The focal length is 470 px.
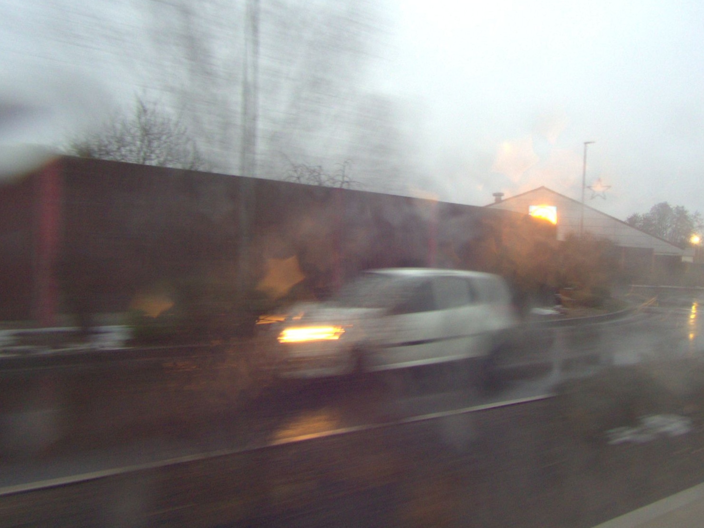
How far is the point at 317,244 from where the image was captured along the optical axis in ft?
7.66

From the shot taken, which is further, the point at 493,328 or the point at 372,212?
the point at 493,328

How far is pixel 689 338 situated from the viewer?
16.2 feet

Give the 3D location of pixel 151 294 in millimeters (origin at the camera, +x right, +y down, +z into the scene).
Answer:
(-933, 137, 2246)

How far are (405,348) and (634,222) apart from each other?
1644 inches

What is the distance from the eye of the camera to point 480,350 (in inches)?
267

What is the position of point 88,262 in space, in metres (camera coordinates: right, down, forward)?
(-1.26, -0.01, 2.32)

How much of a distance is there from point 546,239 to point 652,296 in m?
22.4

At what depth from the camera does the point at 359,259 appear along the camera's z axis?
2317mm

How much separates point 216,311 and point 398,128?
1.30 metres

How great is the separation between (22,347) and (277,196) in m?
7.20

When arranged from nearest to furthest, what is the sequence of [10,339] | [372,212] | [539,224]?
[372,212]
[10,339]
[539,224]

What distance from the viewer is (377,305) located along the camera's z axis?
6.72 feet

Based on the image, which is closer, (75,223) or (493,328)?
(75,223)

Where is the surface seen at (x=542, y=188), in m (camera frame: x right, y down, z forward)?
(16.69, -6.37, 40.33)

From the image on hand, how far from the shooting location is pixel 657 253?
3607 cm

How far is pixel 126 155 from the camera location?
6.71ft

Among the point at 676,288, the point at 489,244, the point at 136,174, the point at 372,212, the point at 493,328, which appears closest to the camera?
the point at 136,174

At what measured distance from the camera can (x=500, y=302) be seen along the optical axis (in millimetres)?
7018

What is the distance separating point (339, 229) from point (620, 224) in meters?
44.7

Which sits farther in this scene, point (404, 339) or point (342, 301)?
point (404, 339)

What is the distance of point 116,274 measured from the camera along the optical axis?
5.94 feet

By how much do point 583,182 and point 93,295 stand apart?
2847 cm
